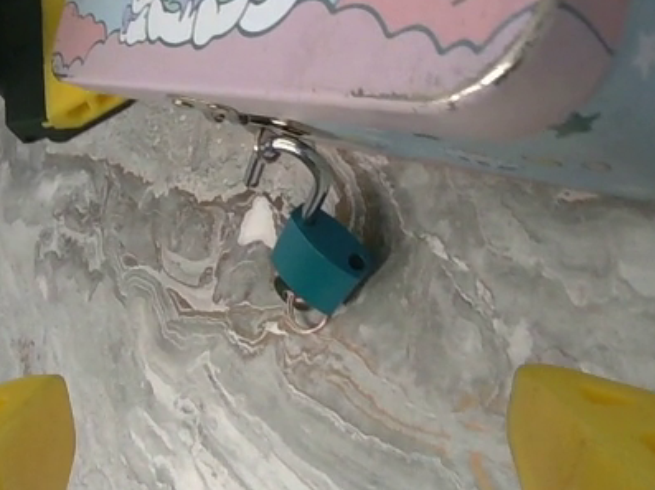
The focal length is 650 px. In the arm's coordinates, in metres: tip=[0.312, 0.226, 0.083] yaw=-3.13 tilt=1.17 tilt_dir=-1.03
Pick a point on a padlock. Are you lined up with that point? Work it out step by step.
Padlock: pixel (322, 263)
Going straight down, the gripper lands at: (543, 421)
Offset right in the picture ~ -0.038 m
Offset up in the picture ~ 0.038 m
Picture right, in the arm's axes = (cos(yaw), sin(yaw)) = (cos(-3.13), sin(-3.13)) = (-1.000, -0.012)
Picture up, in the arm's axes = (-sin(yaw), cos(yaw)) = (0.012, -1.000)
Move = offset right * picture right + offset up * picture up = -0.038 * (-1.000, -0.012) + 0.038 * (0.012, -1.000) = (0.038, -0.038) m
Goal = tip + move = (0.312, 0.226) + (0.038, -0.038) = (0.350, 0.188) m
Length of the move = sqrt(0.038**2 + (-0.038)**2) = 0.054 m
Lined up (within 0.02 m)? 0.054 >= 0.02, so no
